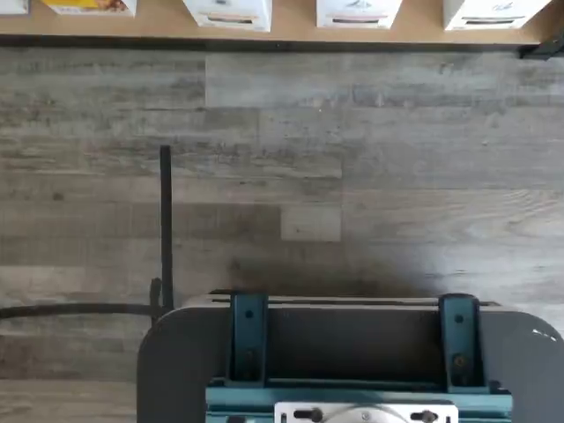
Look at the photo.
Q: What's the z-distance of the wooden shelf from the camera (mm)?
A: 870 mm
